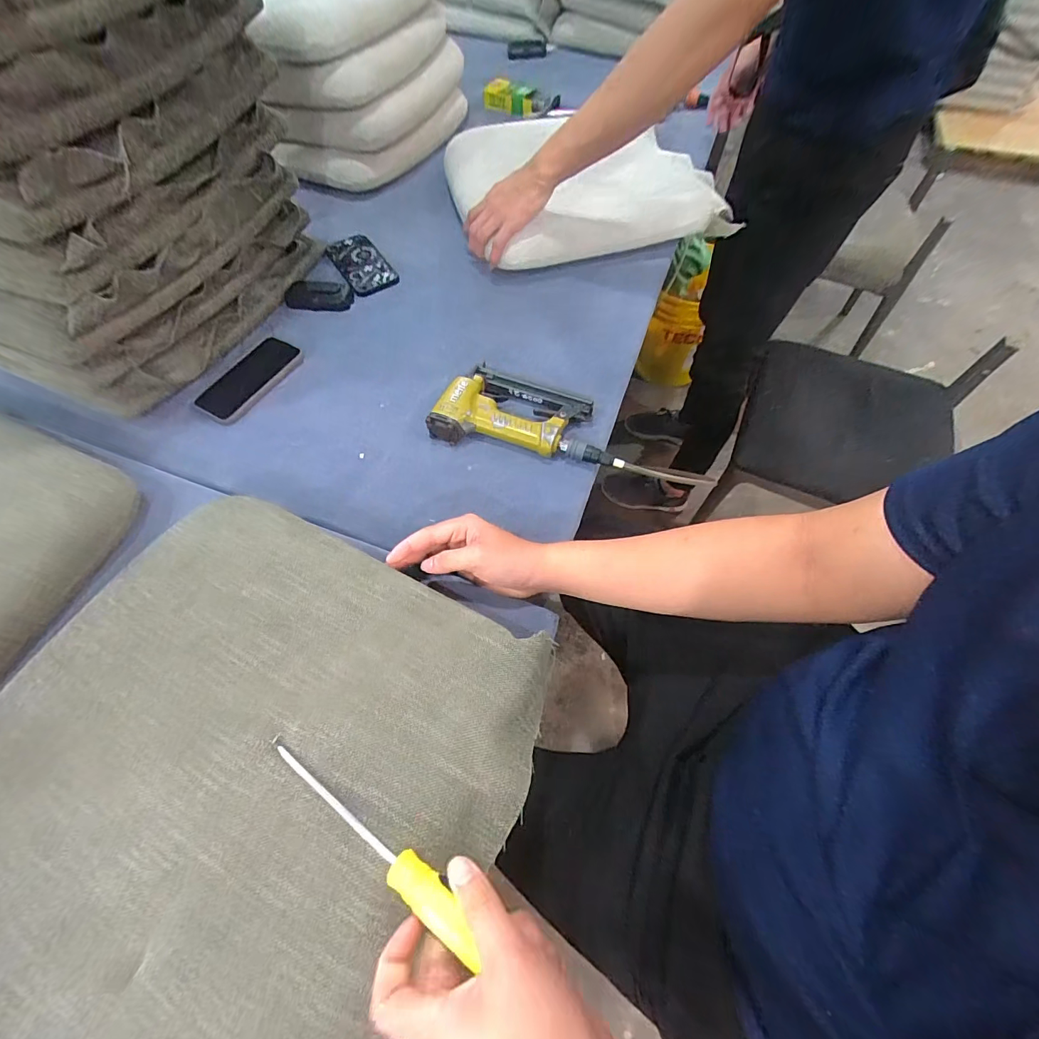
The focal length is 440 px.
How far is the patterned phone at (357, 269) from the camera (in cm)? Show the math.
Edges: (340, 239), (382, 291)
Actual span parallel to the image plane ≈ 12.0 cm
Apparent span = √((382 - 340)² + (291 - 239)²) = 67 px
Depth = focal length · actual span / apparent span = 440 · 12.0 / 67 = 78.8 cm
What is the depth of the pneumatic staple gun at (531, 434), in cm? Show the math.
Edges: (427, 430), (614, 457)
Actual span parallel to the image plane ≈ 25.4 cm
Apparent span = √((614 - 427)² + (457 - 430)²) = 189 px
Depth = focal length · actual span / apparent span = 440 · 25.4 / 189 = 59.1 cm
